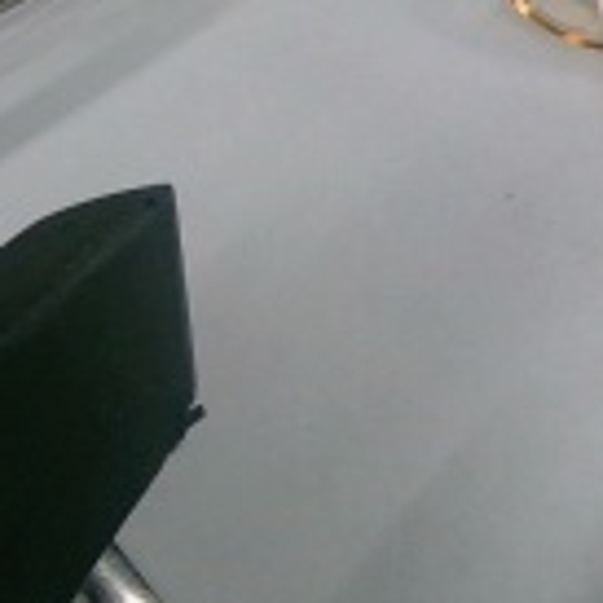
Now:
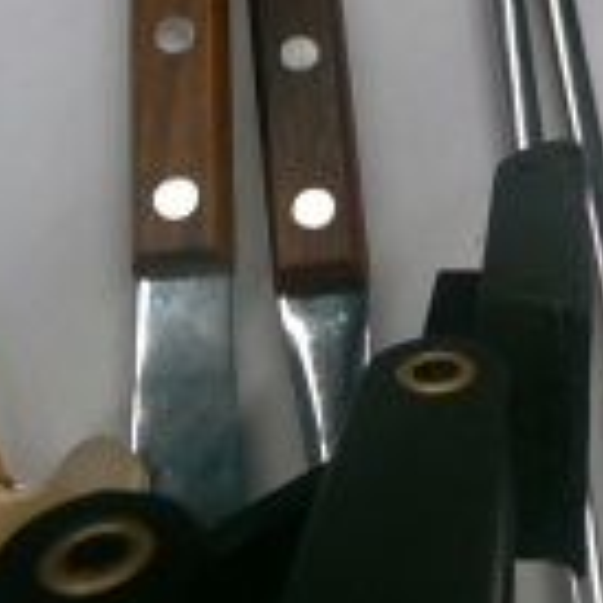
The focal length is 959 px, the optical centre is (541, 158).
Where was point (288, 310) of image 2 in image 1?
out of view
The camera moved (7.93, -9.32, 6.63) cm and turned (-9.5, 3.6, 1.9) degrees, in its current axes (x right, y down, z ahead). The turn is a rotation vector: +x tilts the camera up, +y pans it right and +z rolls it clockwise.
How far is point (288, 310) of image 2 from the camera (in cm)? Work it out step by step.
Same point in image 1: out of view, so can't triangulate
Depth ≈ 13.1 cm
